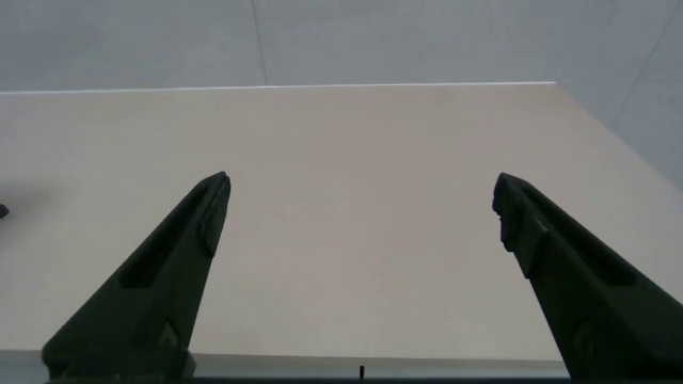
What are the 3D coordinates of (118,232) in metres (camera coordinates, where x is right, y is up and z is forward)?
(-0.275, -0.051, 0.432)

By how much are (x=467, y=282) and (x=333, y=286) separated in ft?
0.456

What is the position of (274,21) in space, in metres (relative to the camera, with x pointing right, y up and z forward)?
(-0.125, 0.324, 0.666)

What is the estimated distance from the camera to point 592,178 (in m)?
0.468

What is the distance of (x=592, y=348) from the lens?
2.88 inches

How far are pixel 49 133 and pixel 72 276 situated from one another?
371mm

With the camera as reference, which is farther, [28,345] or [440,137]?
[440,137]

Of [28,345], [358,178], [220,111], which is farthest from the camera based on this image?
[220,111]

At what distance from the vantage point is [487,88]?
66.1 cm

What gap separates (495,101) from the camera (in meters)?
0.621

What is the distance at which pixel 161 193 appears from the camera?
1.577 ft

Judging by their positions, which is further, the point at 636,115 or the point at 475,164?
the point at 636,115

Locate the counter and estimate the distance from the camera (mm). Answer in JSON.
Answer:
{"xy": [352, 139], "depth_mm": 554}

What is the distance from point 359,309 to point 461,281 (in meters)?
0.111

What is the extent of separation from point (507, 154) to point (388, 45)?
0.326 metres

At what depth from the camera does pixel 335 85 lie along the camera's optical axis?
68.9cm

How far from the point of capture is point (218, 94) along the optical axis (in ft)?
2.255

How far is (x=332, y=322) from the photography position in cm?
33.6
